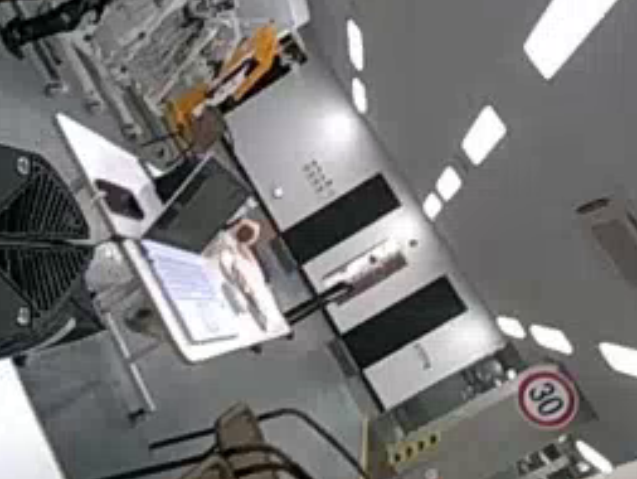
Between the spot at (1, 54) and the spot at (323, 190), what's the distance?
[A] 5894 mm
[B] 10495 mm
[A]
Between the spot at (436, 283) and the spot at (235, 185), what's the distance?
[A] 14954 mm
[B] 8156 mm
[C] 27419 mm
[B]
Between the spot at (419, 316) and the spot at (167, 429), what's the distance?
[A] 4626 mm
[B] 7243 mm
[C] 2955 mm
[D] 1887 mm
[B]
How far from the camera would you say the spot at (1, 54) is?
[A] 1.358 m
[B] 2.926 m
[B]
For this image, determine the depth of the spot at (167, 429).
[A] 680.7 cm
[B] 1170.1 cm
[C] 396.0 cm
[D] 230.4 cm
[D]
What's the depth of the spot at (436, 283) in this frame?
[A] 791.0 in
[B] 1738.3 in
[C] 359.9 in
[C]
